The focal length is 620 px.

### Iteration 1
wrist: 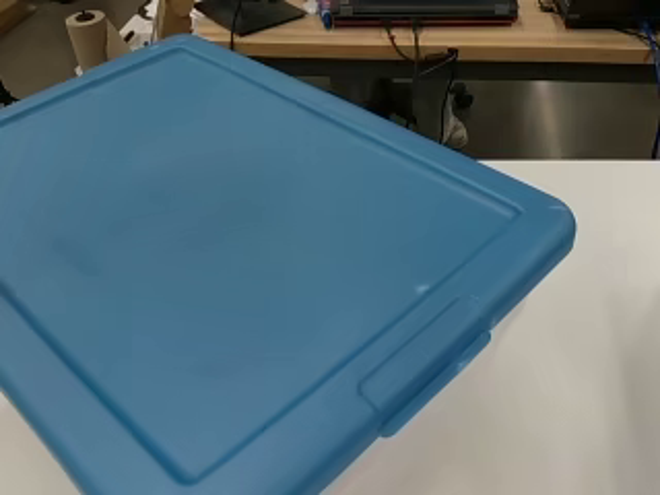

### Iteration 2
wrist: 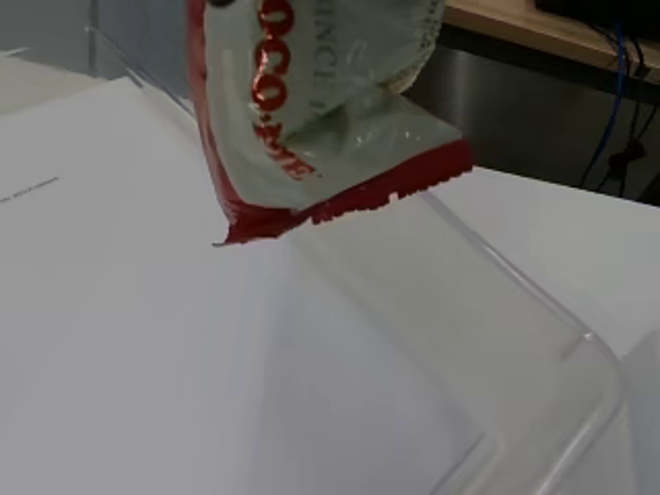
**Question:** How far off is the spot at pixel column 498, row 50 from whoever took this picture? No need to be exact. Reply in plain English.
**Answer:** The spot at pixel column 498, row 50 sits about 1059 millimeters away.

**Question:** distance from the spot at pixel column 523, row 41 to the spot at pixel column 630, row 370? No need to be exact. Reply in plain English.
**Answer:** I get 690 millimeters.

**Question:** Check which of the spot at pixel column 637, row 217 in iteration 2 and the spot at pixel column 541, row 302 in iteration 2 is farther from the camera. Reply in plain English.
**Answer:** The spot at pixel column 637, row 217 in iteration 2 is further.

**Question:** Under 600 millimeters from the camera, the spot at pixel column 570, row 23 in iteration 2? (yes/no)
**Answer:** no

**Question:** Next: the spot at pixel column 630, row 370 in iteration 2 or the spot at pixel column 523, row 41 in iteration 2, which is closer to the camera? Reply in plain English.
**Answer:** The spot at pixel column 630, row 370 in iteration 2 is nearer the lens.

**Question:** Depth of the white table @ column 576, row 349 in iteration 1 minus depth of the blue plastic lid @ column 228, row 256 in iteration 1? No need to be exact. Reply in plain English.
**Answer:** The white table @ column 576, row 349 in iteration 1 is farther by 189 millimeters.

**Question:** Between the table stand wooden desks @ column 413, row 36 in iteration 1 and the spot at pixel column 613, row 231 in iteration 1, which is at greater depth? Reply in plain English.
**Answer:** That's the table stand wooden desks @ column 413, row 36 in iteration 1.

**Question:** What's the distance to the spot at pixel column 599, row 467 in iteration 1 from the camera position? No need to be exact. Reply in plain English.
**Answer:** Depth: 480 millimeters.

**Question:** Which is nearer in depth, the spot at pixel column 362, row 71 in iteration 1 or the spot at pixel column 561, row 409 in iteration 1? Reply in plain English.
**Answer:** Pretty sure it's the spot at pixel column 561, row 409 in iteration 1.

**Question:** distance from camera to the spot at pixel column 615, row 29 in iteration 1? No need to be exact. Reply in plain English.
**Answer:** It's 1179 millimeters away.

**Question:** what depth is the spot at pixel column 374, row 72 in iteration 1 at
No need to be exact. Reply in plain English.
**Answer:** Roughly 1235 millimeters from the viewpoint.

